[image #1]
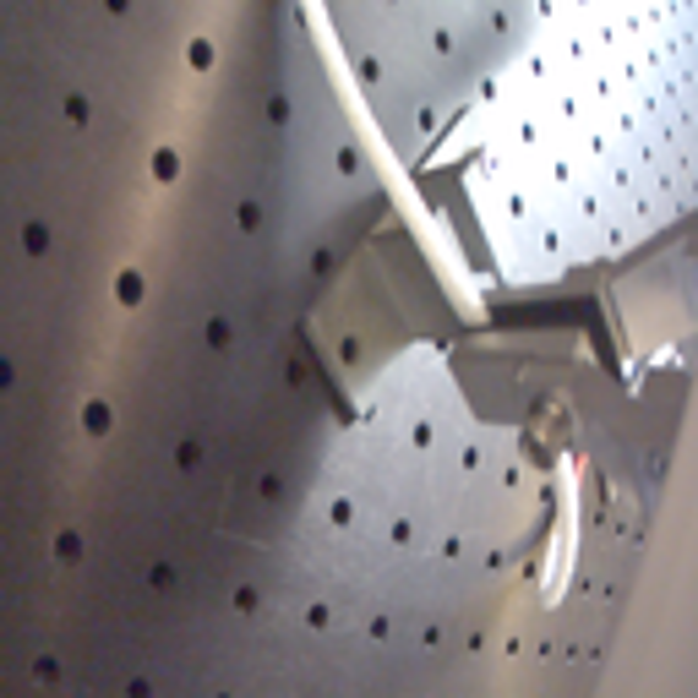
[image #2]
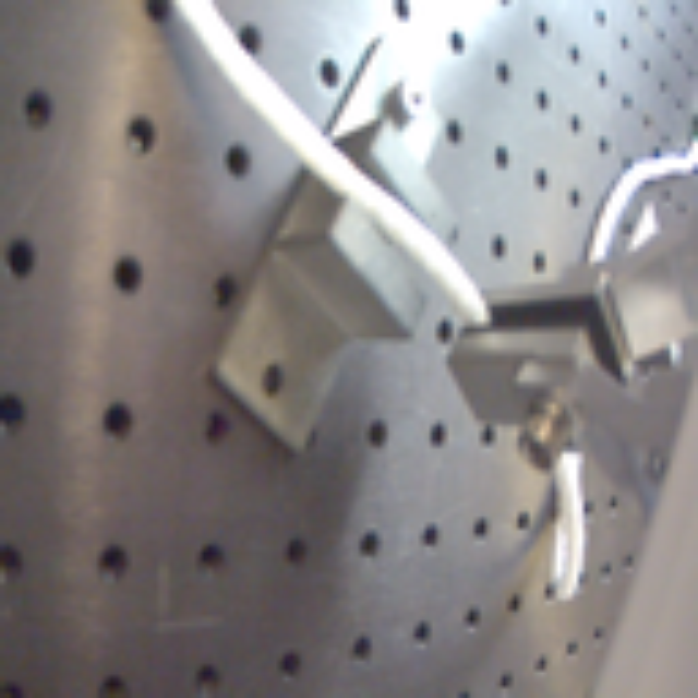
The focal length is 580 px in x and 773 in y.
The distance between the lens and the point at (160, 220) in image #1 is 14 cm.
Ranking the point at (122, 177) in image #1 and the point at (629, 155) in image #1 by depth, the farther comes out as the point at (629, 155) in image #1.
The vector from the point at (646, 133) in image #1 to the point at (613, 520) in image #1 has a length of 16 cm.
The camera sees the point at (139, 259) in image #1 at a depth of 13 cm.
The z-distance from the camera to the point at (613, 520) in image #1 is 27 cm.
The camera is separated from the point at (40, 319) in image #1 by 12 cm.
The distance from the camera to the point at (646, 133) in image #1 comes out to 28 cm.
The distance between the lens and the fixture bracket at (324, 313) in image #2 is 15 cm.
